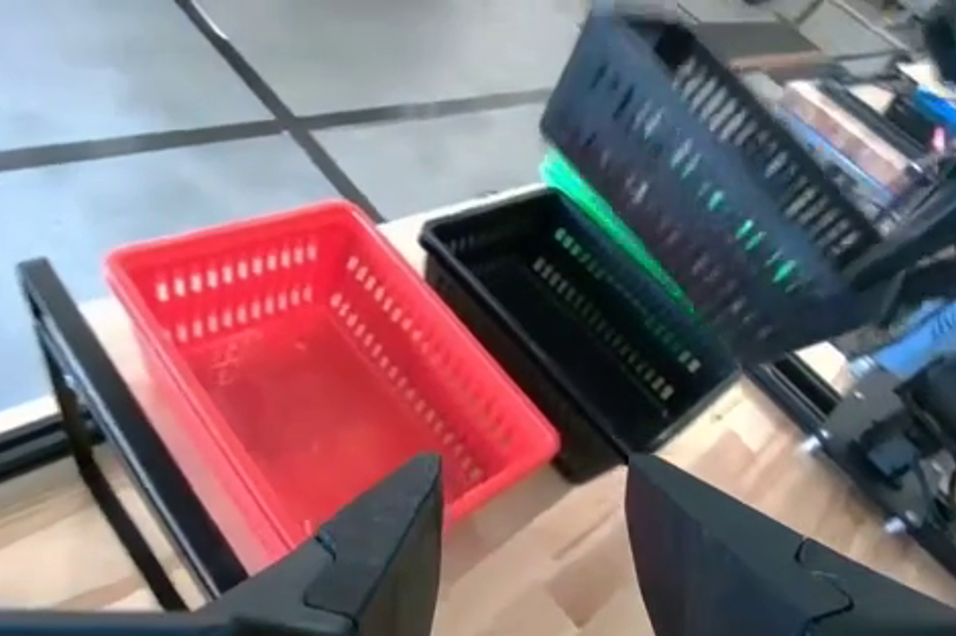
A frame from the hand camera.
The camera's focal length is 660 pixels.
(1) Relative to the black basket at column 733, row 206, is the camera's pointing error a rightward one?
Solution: No.
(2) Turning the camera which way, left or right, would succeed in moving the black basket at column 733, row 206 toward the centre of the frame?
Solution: Right.
